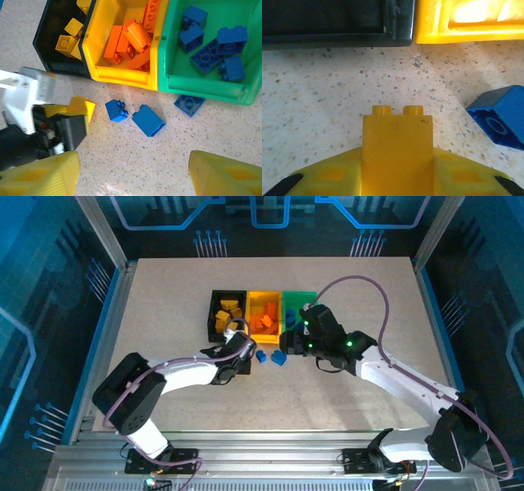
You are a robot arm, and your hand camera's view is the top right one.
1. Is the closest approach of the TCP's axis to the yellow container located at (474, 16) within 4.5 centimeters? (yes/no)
No.
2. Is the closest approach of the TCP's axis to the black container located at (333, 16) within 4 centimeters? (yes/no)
No.
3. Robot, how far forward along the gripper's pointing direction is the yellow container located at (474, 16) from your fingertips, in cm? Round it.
3 centimeters forward.
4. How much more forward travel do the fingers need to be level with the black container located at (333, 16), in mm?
Around 25 millimeters to go.
